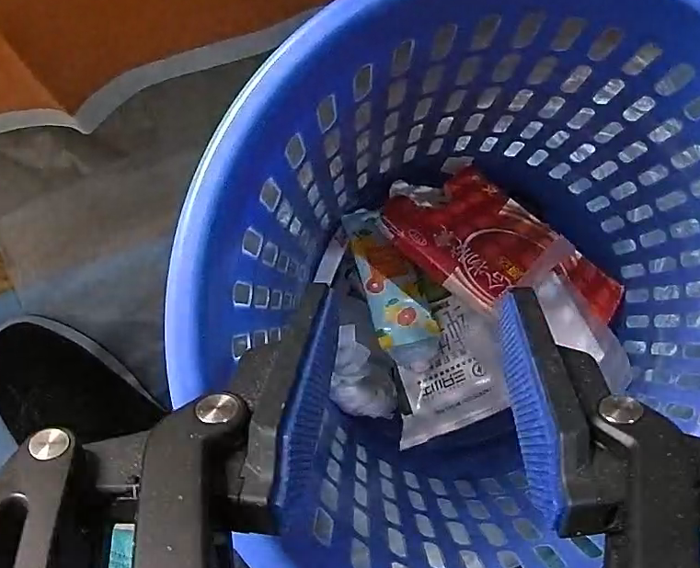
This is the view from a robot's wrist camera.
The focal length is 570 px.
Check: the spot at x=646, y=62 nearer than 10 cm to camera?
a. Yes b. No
b. No
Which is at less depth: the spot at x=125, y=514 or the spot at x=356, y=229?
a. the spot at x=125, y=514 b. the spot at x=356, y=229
a. the spot at x=125, y=514
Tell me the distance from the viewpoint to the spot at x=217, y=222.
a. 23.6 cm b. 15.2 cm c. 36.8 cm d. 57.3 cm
b. 15.2 cm
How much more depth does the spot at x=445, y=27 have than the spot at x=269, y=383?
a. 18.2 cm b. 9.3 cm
b. 9.3 cm
